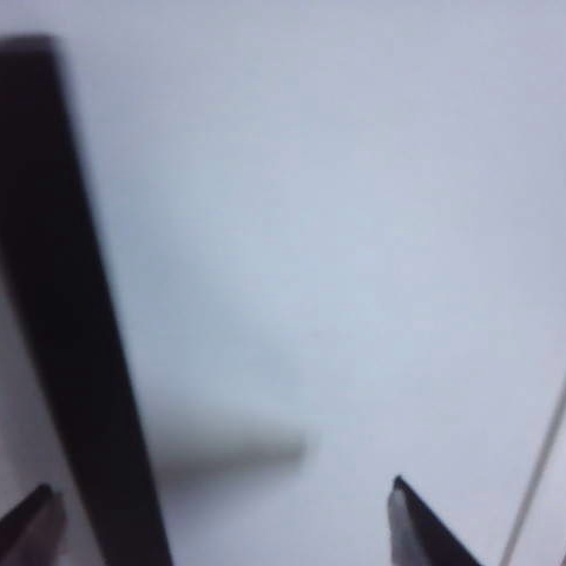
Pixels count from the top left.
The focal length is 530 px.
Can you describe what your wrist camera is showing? A blurry close-up of a pale, bluish-white surface with a long black bar slanting down the left side, a soft dark smudge near the bottom, a thin grey line at the lower right and dark gripper tips at the lower edge.
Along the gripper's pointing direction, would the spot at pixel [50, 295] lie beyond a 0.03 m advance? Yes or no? No
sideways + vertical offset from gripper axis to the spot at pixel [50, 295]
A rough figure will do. 0.03 m left and 0.03 m up
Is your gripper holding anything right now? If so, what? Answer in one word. Nothing
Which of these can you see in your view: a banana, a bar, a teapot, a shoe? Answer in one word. Bar
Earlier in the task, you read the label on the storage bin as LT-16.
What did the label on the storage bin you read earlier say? The storage bin's label said LT-16.
